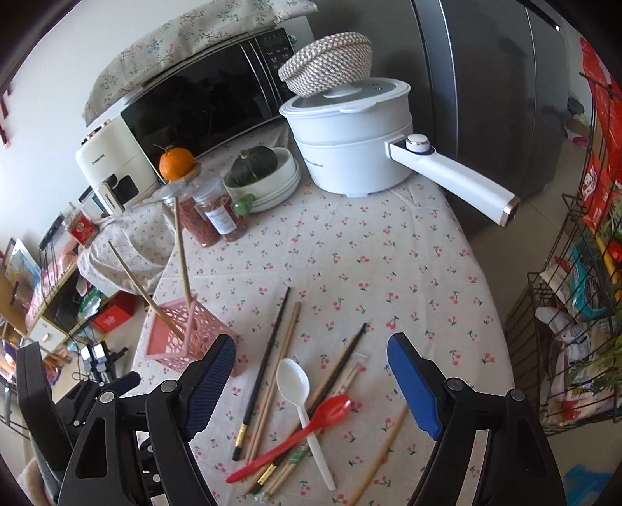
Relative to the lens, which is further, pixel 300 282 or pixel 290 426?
pixel 300 282

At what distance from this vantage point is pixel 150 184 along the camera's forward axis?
0.567 meters

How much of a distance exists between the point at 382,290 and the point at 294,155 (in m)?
0.457

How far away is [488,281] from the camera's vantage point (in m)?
0.545

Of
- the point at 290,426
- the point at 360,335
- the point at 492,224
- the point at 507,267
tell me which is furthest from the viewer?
the point at 492,224

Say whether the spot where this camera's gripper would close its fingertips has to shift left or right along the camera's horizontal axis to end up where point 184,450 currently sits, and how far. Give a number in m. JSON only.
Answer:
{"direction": "left", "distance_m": 0.036}

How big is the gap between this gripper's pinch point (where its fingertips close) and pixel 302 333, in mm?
173

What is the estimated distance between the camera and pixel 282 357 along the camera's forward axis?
0.281m

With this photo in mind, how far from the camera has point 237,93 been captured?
17.03 inches

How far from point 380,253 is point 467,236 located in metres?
0.506

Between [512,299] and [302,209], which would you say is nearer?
[302,209]

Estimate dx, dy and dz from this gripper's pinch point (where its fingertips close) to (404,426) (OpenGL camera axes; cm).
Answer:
(9.1, -11.7, -6.5)

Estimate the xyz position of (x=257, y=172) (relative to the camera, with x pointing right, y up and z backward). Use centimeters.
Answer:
(-10.7, 19.5, -42.5)

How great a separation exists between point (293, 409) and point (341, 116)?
1.248 feet

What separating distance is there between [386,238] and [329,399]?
24.0 centimetres

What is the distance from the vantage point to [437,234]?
321 millimetres

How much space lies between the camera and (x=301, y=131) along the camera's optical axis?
340 millimetres

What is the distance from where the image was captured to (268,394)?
0.255 meters

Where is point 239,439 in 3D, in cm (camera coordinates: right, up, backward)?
(-8.7, -19.5, -22.5)

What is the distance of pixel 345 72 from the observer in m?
0.270

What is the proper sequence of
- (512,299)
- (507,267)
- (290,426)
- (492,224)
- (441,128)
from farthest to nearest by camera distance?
(492,224)
(507,267)
(512,299)
(441,128)
(290,426)

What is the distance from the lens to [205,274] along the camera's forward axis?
0.417m

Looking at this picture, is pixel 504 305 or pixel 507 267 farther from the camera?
pixel 507 267

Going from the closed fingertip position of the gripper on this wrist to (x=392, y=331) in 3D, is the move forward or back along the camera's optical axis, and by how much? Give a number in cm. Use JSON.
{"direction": "forward", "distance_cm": 13.4}

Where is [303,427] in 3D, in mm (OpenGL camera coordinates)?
(-10, -160, -214)

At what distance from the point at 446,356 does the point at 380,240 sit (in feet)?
0.635

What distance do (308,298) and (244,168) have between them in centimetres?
28.7
